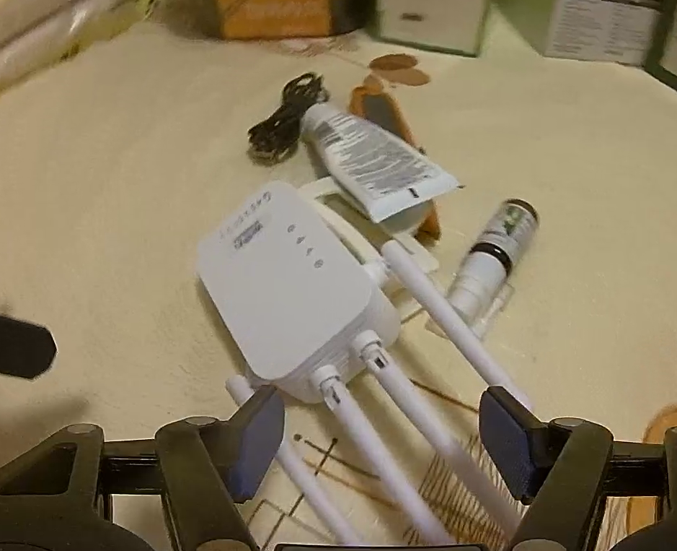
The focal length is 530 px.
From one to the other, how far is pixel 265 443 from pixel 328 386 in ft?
0.250

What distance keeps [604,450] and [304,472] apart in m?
0.134

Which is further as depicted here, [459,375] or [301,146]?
[301,146]

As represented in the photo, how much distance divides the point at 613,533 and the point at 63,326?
0.263 meters

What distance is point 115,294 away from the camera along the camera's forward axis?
0.848 feet

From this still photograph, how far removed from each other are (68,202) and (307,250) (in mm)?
190

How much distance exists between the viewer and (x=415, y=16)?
43.4cm

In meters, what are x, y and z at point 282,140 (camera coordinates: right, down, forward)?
(-0.036, -0.084, 0.329)

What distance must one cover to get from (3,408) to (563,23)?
515 mm

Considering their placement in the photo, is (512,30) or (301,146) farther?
(512,30)

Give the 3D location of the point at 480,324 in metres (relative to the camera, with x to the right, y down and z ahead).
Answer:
(0.065, 0.023, 0.241)

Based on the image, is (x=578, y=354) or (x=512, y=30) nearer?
(x=578, y=354)

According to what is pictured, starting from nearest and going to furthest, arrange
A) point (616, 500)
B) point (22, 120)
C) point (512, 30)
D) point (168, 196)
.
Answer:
point (616, 500) < point (168, 196) < point (22, 120) < point (512, 30)

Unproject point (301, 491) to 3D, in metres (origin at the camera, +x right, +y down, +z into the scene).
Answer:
(-0.015, 0.080, 0.190)

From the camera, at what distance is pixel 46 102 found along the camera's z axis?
15.82 inches

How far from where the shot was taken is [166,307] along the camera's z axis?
25.2cm

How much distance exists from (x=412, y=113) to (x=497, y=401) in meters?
0.292

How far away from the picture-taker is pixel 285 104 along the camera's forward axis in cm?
35.6

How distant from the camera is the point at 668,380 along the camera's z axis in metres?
0.221

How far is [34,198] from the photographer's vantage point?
31.2 cm

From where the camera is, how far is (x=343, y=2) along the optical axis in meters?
0.444

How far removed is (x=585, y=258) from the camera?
0.276 m

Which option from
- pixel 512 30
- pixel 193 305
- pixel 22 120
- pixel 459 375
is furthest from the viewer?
pixel 512 30
